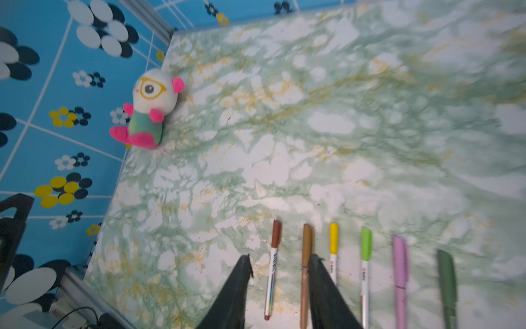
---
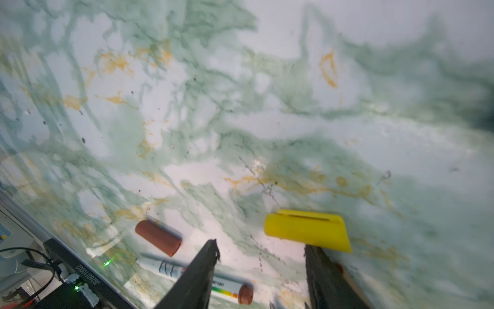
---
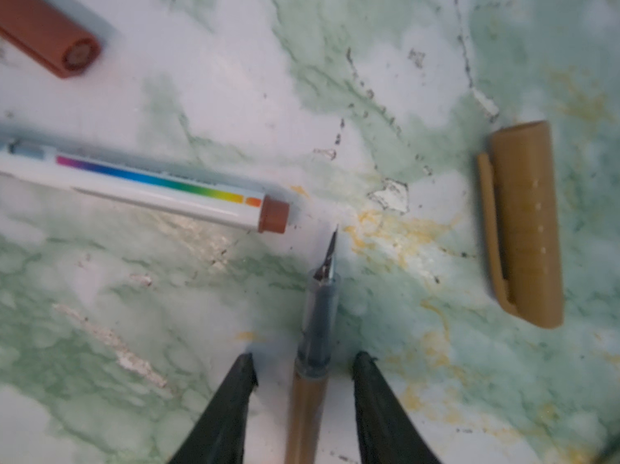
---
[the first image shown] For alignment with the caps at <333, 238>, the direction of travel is right.
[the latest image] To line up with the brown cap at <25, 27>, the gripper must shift left.
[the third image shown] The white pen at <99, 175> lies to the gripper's left.
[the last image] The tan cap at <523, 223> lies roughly 8 centimetres from the fingertips.
